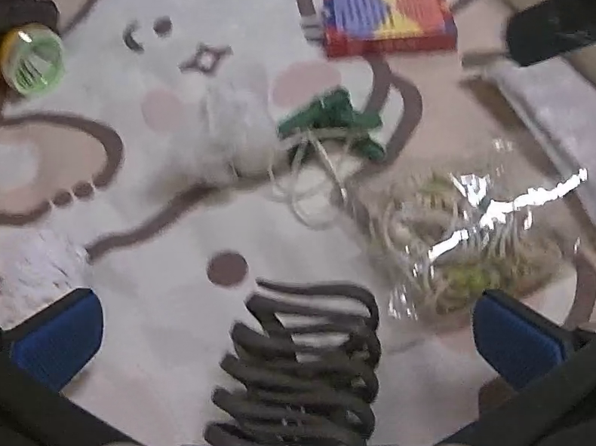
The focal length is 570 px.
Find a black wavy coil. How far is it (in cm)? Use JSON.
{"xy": [308, 380], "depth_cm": 21.3}
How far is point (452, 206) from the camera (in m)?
0.26
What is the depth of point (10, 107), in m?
0.38
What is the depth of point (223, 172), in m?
0.30
